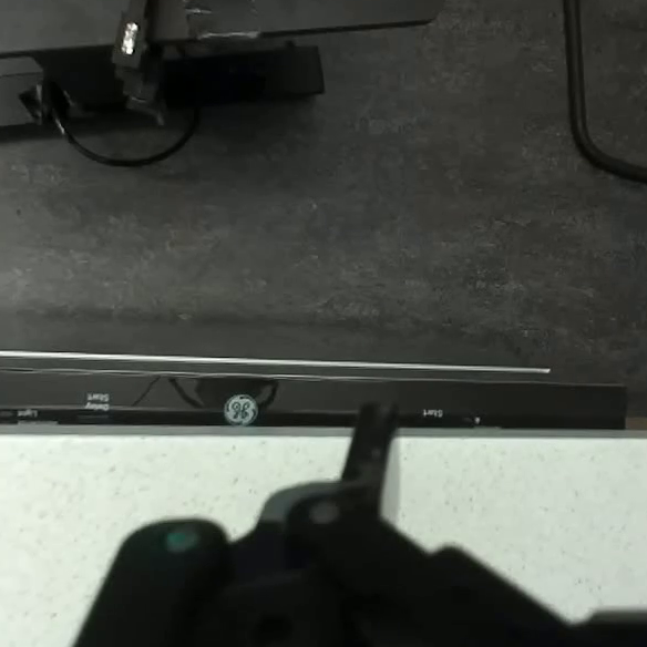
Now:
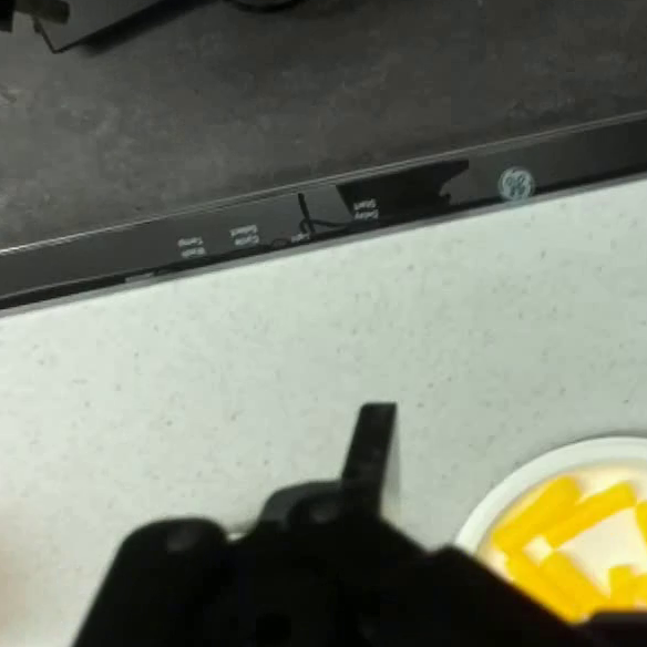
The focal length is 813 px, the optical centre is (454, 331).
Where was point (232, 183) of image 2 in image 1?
[27, 306]
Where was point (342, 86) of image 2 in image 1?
[166, 246]
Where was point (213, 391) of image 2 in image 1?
out of view
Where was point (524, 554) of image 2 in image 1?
out of view
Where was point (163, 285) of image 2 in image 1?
out of view
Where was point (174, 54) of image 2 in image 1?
[6, 174]
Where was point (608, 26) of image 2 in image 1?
[421, 257]
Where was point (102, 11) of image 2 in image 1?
out of view
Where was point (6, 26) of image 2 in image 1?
out of view
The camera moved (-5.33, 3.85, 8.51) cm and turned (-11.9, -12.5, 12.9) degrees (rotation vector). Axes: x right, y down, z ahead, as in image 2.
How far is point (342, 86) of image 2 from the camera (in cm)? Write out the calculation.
Match in image 1: (166, 246)
Lens distortion: small
Without the rotation = (166, 246) rotated by (11.9, 12.5, -12.9) degrees = (317, 126)
Shift in y = 126 − 86 = 40 px
Pixels from centre = 126 − 331 = -205 px
Depth = (focal length × move down − pixels from centre × move ahead) / shift = (813 × 3.85 − (-205) × 8.51) / 40 = (3130.05 − (-1744.55)) / 40 = 4874.6 / 40 = 121.9 cm
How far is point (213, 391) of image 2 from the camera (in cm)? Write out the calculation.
Match in image 1: out of view, so can't triangulate
Depth ≈ 40.9 cm
